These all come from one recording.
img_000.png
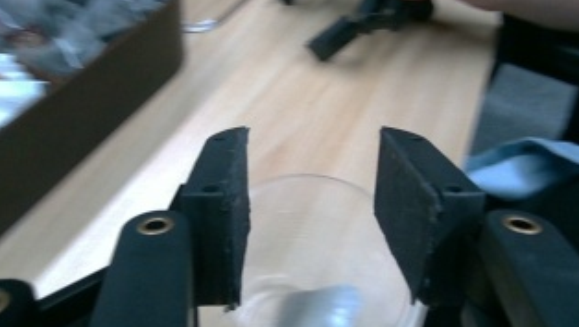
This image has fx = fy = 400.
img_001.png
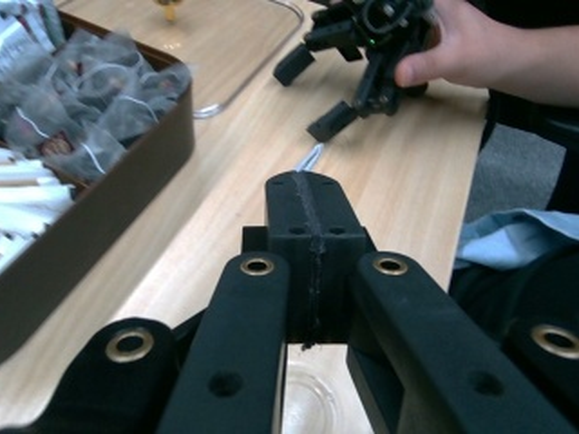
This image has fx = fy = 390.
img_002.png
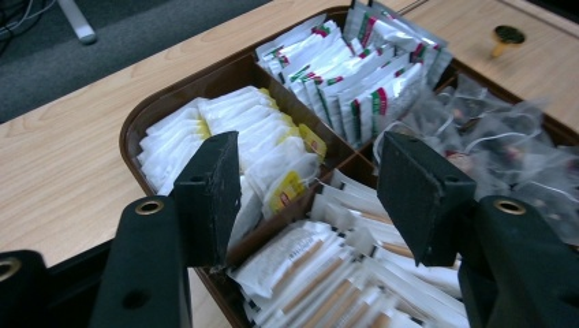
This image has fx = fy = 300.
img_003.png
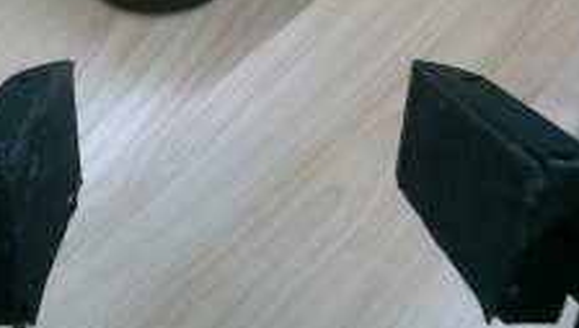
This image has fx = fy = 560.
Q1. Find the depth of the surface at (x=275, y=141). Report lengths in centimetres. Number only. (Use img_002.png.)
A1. 22.8

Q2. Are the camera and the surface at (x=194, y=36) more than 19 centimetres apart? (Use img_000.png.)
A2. Yes.

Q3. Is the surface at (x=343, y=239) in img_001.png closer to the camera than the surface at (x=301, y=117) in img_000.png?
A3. Yes.

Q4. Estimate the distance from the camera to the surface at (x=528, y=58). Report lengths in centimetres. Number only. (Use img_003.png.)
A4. 25.8

